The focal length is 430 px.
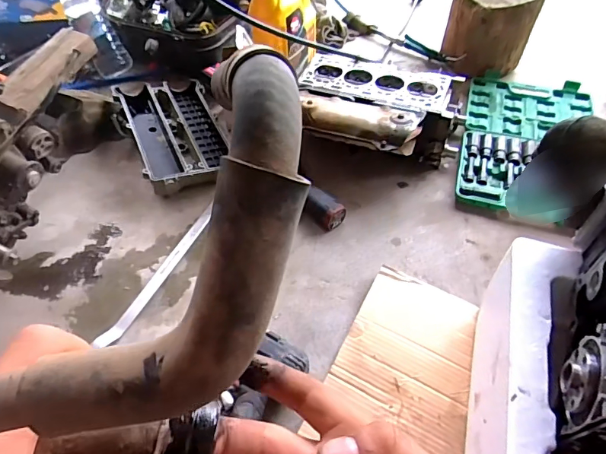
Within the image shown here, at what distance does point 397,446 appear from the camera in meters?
0.187

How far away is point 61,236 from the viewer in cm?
88.1

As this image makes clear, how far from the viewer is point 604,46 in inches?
52.75

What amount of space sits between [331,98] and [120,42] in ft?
2.226

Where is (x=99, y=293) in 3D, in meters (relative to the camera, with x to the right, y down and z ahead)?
(-0.378, 0.124, 0.801)

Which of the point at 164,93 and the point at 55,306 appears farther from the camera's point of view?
the point at 164,93

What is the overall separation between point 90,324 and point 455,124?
0.912m

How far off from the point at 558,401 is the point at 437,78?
0.723 metres

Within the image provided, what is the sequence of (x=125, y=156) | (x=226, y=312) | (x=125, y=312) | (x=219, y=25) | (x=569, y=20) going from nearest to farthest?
(x=226, y=312) → (x=125, y=312) → (x=125, y=156) → (x=219, y=25) → (x=569, y=20)

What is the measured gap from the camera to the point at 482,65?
118.0 cm

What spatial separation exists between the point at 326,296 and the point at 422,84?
0.542 m

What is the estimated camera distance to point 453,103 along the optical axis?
3.331ft

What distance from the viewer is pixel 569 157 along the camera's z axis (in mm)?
509

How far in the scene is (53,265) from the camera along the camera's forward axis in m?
0.844

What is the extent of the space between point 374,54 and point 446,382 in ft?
3.212

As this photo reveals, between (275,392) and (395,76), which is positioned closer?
(275,392)

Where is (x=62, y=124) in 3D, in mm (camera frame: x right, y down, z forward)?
(-577, -246, 1013)

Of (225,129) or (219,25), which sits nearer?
(225,129)

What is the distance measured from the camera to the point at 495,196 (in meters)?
0.906

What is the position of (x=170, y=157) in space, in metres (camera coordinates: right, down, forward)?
(-0.305, -0.159, 0.977)

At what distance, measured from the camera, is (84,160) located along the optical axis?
3.403 feet

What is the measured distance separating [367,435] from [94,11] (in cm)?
132.1

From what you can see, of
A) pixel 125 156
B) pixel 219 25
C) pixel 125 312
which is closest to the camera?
pixel 125 312
